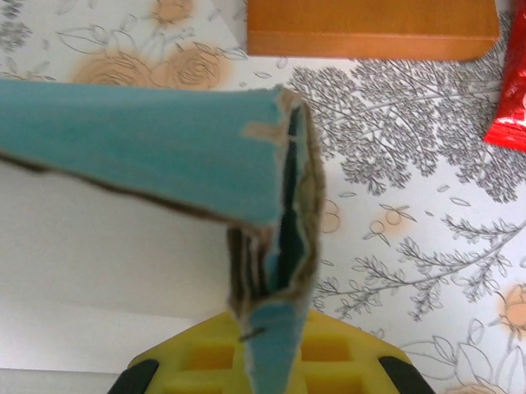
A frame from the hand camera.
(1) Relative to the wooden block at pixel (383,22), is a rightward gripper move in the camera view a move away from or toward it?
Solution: toward
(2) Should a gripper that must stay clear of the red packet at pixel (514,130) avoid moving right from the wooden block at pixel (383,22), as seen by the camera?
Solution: yes
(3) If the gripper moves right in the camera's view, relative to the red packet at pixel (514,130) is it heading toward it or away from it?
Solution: toward it
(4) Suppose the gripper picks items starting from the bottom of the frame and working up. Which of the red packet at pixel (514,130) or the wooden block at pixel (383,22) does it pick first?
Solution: the red packet
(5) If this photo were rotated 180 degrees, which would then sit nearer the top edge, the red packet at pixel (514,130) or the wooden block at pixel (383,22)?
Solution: the red packet
